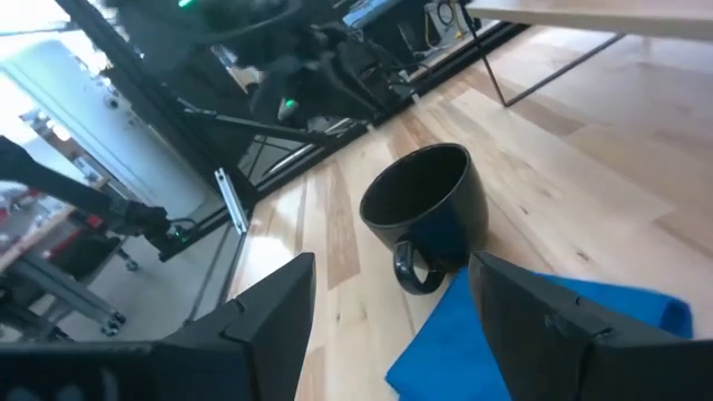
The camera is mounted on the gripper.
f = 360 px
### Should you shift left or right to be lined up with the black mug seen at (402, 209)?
right

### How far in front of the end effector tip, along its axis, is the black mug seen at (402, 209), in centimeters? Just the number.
25.3

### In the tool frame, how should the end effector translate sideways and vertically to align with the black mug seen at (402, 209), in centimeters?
right 3.7, down 8.5

